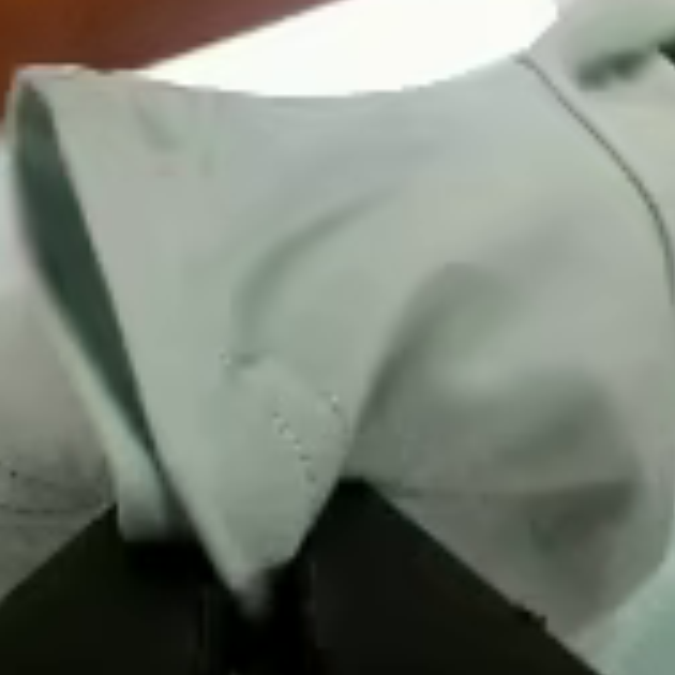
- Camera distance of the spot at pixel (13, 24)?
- 29.6 in.
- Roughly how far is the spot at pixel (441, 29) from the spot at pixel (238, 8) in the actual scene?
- 5.7 in.
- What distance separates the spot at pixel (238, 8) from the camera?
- 33.5 in.
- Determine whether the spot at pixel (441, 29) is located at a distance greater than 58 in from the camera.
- Nope.
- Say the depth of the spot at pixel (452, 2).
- 35.7 in.
